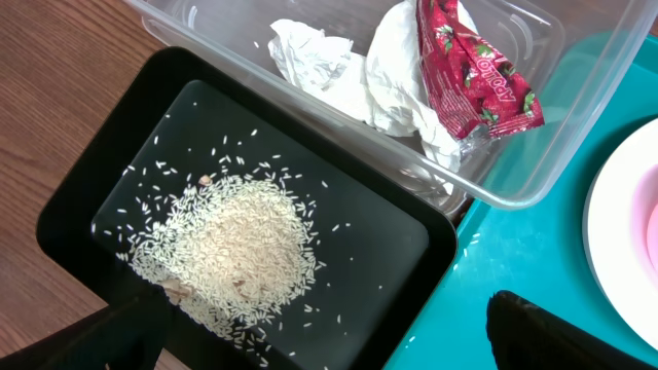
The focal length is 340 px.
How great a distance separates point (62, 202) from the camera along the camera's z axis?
0.854 feet

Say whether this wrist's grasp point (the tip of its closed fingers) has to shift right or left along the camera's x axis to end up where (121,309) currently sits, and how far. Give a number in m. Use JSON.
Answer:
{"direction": "left", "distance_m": 0.046}

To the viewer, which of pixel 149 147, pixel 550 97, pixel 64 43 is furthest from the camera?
pixel 64 43

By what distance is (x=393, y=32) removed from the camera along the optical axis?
240mm

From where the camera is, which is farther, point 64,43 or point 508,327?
point 64,43

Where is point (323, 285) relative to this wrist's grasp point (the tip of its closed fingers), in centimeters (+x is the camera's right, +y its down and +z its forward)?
(-0.5, 4.6, 17.0)

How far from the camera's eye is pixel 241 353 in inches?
10.46

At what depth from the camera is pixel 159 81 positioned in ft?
0.89

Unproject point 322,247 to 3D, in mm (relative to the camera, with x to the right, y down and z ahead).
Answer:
(-7, 50, 268)

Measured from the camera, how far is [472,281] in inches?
10.06

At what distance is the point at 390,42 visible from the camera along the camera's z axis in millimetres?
239

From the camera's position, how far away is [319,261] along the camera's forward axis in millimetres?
267

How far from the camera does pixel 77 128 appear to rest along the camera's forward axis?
0.30 meters

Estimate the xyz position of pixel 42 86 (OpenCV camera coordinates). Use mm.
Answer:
(-272, -93, 312)

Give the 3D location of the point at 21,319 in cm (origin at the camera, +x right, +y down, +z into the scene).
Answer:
(-27.1, 11.7, 29.0)

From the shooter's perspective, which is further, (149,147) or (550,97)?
(149,147)

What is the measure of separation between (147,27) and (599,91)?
1.146ft

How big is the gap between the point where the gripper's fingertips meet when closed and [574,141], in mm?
150

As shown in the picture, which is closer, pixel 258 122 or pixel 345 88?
pixel 345 88

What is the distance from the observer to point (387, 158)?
254 mm

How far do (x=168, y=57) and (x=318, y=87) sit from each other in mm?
128

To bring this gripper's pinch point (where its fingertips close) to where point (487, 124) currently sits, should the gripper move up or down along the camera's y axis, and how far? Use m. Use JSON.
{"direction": "up", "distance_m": 0.071}

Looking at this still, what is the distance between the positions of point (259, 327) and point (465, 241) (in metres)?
0.17

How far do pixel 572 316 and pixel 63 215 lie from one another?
0.40 meters

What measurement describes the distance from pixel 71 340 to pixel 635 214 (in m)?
0.32

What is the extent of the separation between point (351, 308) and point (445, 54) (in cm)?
19.7

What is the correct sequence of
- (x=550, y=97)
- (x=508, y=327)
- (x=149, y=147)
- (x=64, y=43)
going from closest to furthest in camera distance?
(x=508, y=327) → (x=550, y=97) → (x=149, y=147) → (x=64, y=43)
